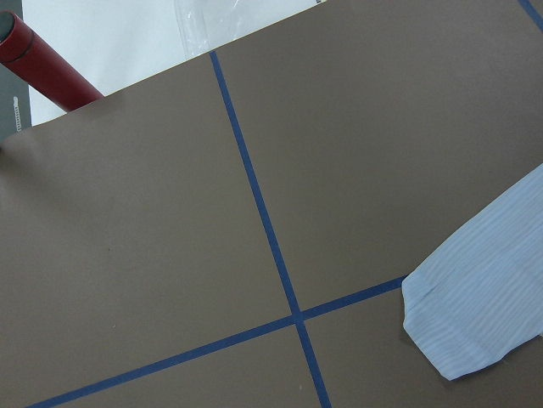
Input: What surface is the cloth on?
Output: It lies on a flat brown surface marked with crossing blue lines.
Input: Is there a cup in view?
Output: No, there isn't one.
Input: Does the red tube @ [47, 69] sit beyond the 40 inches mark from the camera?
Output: nope
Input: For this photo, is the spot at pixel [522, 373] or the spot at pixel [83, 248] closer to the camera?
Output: Looking at the spot at pixel [522, 373] and the spot at pixel [83, 248], the camera sits closer to the spot at pixel [522, 373].
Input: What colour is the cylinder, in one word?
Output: Red
